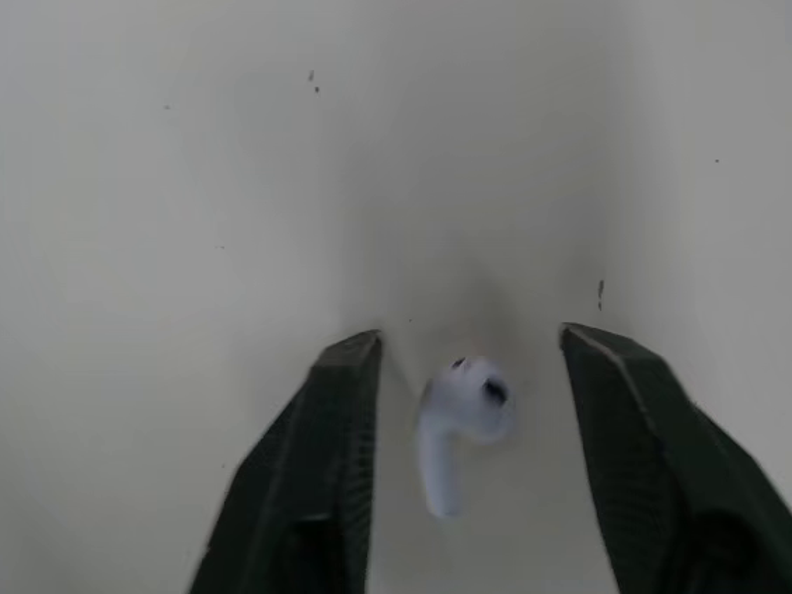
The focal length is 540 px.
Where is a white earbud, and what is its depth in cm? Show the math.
Location: (464, 401)
Endpoints: (424, 481), (494, 364)
Apparent span = sqrt((494 - 424)**2 + (481 - 364)**2) = 136 px
Actual span ~ 2.7 cm
Depth = focal length * actual span / apparent span = 540 * 2.7 / 136 = 10.7 cm
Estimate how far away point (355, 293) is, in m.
0.101
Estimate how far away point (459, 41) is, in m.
0.092
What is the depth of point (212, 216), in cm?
9.6
